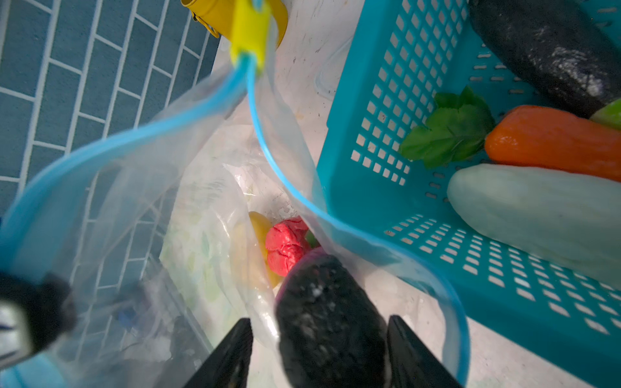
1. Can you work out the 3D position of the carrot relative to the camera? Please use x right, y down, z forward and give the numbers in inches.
(5.5, -1.5, 5.3)
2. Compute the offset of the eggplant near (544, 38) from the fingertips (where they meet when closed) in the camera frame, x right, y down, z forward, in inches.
(5.7, -5.9, 1.8)
